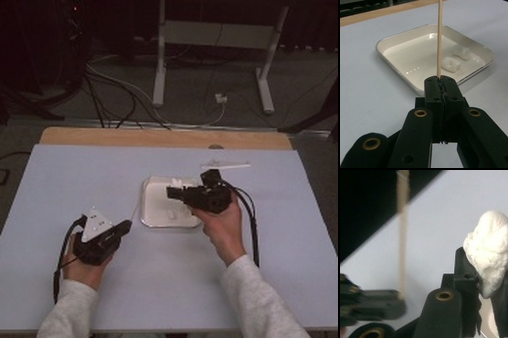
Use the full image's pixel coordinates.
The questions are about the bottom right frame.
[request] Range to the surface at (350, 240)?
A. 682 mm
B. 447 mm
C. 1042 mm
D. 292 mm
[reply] C. 1042 mm
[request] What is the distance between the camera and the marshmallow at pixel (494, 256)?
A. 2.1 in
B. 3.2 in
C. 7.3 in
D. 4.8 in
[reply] B. 3.2 in
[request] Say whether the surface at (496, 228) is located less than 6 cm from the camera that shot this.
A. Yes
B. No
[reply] B. No
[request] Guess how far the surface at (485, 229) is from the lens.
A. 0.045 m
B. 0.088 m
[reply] B. 0.088 m
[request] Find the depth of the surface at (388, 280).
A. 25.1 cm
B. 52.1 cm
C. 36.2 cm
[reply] C. 36.2 cm
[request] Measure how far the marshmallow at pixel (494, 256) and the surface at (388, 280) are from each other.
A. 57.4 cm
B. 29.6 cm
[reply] B. 29.6 cm
